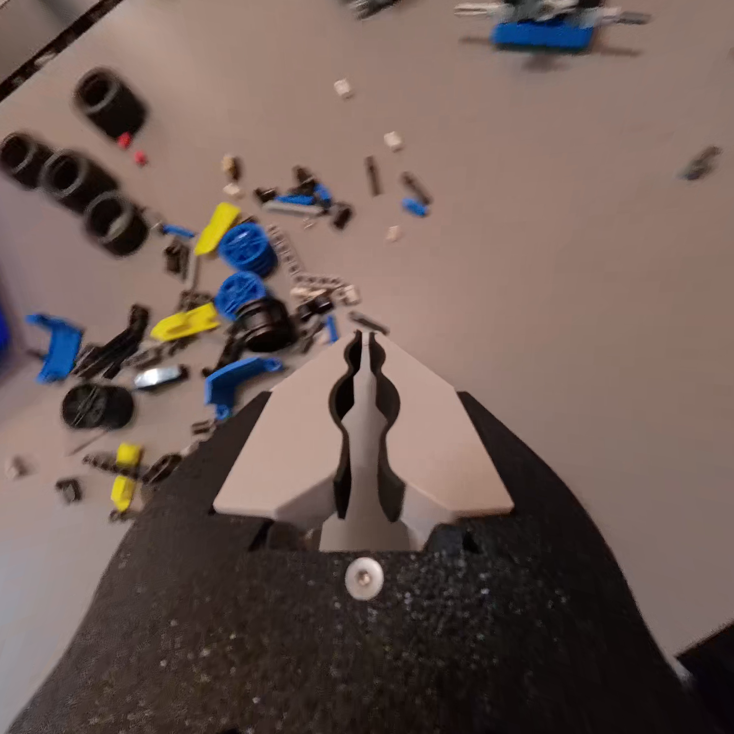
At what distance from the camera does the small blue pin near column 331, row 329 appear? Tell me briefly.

It's roughly 18.2 centimetres from the lens.

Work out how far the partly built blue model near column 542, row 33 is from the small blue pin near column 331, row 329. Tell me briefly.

I'd say 21.4 centimetres.

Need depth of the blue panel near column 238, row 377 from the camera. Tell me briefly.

The depth is 18.1 centimetres.

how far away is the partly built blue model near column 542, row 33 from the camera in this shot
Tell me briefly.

It's roughly 18.1 centimetres from the lens.

